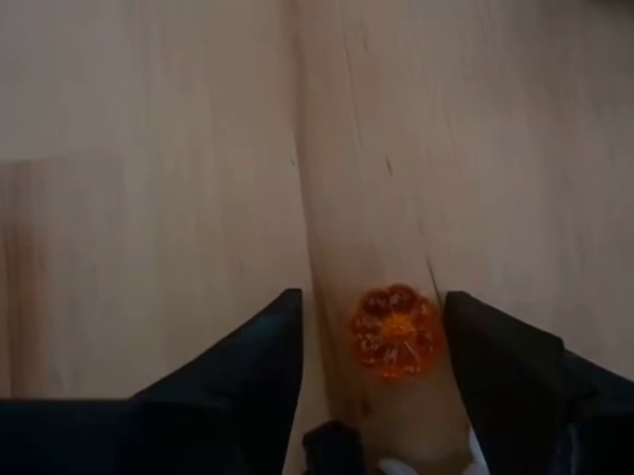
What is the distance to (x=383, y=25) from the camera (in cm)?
10.6

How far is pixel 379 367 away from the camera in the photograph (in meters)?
0.10

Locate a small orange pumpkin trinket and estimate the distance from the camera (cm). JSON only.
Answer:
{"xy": [395, 331], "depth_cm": 10.0}

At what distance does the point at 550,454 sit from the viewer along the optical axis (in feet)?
0.21

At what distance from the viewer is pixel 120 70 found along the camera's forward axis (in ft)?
0.35

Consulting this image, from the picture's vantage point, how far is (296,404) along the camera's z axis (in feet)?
0.31

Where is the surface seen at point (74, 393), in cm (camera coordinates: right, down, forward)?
(-5.6, 3.6, 10.2)

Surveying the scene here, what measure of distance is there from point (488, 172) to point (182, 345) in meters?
0.08

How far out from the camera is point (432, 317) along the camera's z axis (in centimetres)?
10.0

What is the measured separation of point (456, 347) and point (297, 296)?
39 mm

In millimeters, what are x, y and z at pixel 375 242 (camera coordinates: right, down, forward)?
(14, 1, 102)

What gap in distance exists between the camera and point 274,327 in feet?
0.27

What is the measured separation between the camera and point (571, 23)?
10.4cm

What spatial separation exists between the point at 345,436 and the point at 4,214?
96 mm

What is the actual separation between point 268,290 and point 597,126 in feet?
0.30
